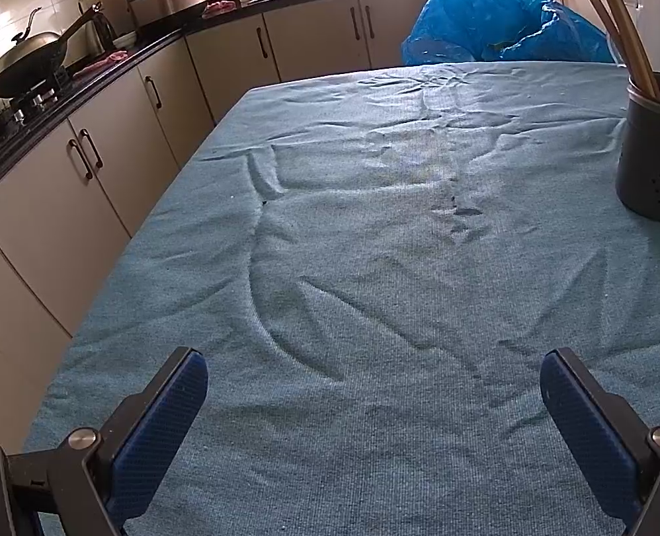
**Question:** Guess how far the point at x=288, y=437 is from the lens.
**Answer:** Depth: 20.5 cm.

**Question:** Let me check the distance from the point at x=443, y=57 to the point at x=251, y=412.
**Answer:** Best guess: 74.6 cm.

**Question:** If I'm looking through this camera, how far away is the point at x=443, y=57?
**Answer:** I'd say 70.6 cm.

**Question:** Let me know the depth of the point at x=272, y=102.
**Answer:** The point at x=272, y=102 sits about 55.6 cm away.

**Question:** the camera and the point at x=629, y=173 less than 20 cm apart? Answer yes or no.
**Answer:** no

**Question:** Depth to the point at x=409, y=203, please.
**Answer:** It's 32.3 cm away.

